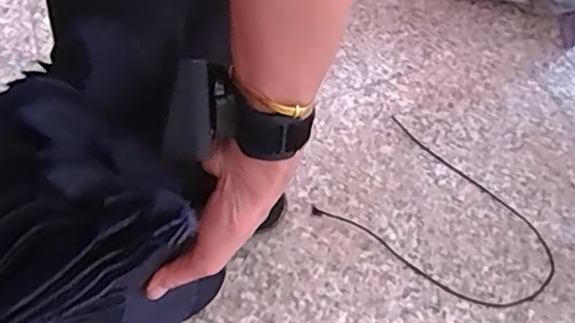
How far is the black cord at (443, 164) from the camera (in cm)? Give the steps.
Edge pixels: (312, 207), (555, 274)
Real size ≈ 26.3 cm
Size in the image = √((555 − 312)² + (274 − 207)²) = 252 px
Focal length ≈ 590 px
Distance = focal length × real size ÷ size in the image = 590 × 26.3 ÷ 252 = 61.6 cm
